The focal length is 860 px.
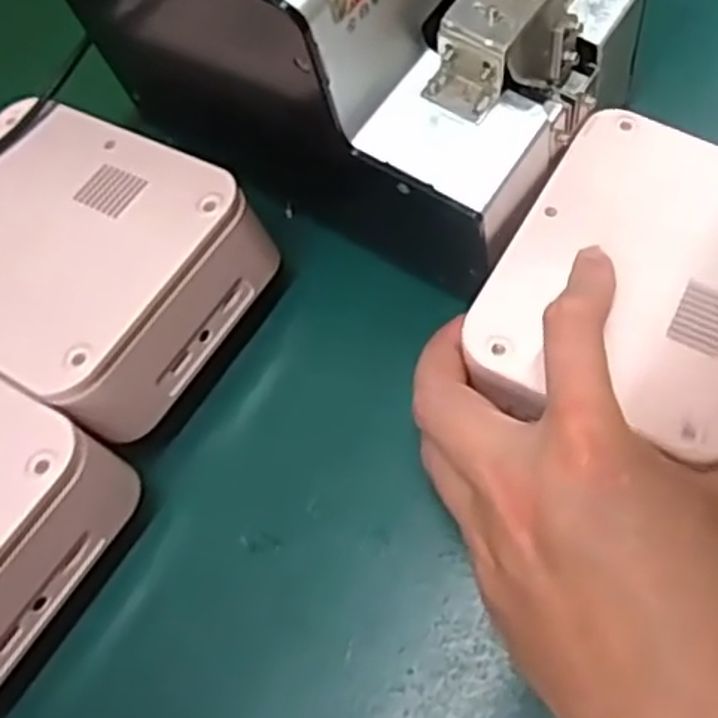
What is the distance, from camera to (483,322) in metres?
0.290

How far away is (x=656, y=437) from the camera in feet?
0.856

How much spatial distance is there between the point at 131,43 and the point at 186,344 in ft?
0.409

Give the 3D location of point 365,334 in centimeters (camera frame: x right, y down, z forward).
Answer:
(0.5, -1.1, 36.3)

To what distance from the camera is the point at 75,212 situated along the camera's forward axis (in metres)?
0.339

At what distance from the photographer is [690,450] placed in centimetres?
25.8

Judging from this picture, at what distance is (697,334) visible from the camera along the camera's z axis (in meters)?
0.276

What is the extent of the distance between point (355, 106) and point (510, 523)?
0.512 ft

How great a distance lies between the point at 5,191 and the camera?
35.6 cm

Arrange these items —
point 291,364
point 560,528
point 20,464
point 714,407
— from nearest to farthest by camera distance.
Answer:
1. point 560,528
2. point 714,407
3. point 20,464
4. point 291,364

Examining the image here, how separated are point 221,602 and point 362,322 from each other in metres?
0.116

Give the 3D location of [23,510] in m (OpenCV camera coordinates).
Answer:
(-0.097, 0.043, 0.291)

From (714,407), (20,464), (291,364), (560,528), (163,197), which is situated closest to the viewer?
(560,528)

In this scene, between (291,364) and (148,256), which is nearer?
(148,256)

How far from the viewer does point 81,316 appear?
313mm

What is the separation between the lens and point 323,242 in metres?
0.374

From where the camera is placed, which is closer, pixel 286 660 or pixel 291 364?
pixel 286 660

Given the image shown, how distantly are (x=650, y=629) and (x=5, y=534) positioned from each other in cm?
19.1

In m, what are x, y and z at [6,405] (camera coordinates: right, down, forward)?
(-0.109, 0.013, 0.308)

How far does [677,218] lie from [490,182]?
0.074 metres

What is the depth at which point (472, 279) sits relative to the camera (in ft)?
1.160

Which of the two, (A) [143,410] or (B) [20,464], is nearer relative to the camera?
(B) [20,464]
